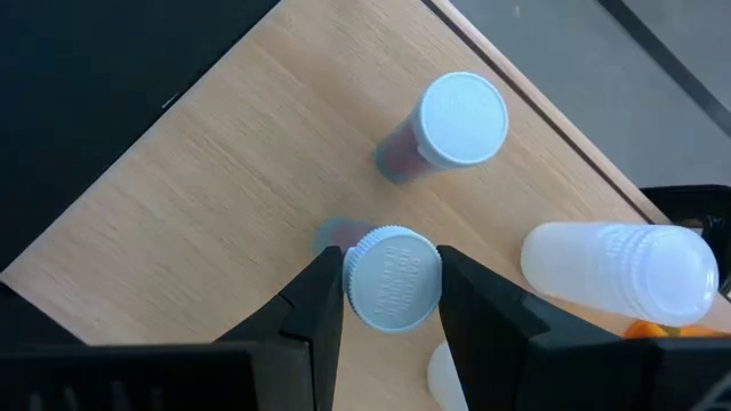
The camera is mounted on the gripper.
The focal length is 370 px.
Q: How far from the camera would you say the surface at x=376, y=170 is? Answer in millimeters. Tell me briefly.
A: From the lens, the surface at x=376, y=170 is about 160 mm away.
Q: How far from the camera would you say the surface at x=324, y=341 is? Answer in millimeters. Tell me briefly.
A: From the lens, the surface at x=324, y=341 is about 72 mm away.
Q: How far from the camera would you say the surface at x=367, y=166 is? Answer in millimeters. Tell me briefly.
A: From the lens, the surface at x=367, y=166 is about 159 mm away.
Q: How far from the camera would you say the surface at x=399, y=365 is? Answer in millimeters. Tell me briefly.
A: From the lens, the surface at x=399, y=365 is about 158 mm away.
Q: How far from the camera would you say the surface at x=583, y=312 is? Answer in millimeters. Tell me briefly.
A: From the lens, the surface at x=583, y=312 is about 175 mm away.
